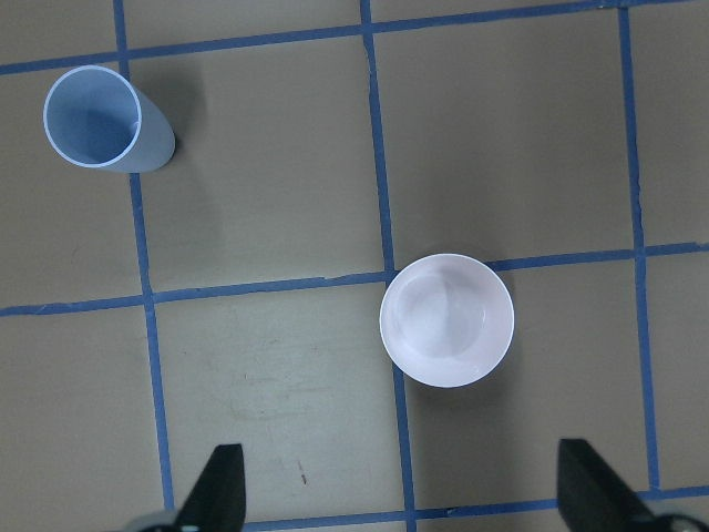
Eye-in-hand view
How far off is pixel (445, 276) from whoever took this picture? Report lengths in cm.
48.9 cm
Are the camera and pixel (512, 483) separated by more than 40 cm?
yes
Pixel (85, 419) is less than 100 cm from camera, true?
yes
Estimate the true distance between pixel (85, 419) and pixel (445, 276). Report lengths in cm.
38.6 cm
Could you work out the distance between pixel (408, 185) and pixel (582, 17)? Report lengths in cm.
22.8 cm
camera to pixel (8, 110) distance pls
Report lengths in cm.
50.7 cm
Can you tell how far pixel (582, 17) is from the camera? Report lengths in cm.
48.6 cm
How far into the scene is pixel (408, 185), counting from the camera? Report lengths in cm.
49.7 cm
